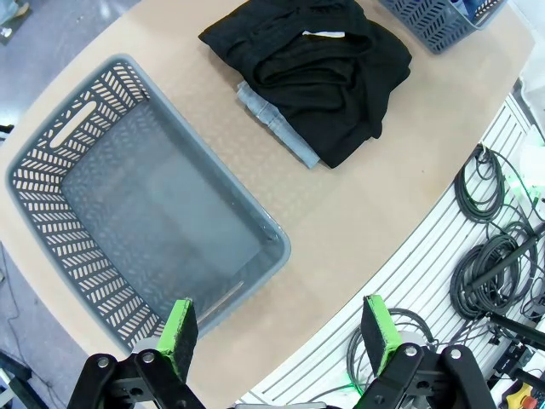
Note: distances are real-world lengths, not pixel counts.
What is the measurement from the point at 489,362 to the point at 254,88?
87.1 centimetres

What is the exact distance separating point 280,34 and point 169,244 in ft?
1.04

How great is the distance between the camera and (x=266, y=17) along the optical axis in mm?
369

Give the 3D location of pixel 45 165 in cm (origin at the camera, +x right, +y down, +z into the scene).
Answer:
(-30.8, -5.5, 33.9)

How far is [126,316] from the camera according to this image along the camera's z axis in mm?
341

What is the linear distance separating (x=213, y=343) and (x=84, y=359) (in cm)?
130.8

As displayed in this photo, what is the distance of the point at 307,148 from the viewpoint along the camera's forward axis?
41.6 centimetres

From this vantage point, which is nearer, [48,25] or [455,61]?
[455,61]

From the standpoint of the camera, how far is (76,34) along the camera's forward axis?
1.25 metres

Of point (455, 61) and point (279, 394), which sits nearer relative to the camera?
point (455, 61)

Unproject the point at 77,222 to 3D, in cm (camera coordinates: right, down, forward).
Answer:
(-28.1, 2.5, 38.6)

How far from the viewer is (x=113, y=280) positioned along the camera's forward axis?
1.225 feet

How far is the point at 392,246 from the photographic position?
17.46 inches

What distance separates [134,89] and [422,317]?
699mm

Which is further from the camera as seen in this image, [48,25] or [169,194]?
[48,25]

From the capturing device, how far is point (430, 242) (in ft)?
1.96

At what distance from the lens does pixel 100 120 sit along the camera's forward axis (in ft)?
1.22

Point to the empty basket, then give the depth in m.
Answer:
(51,170), 0.359 m
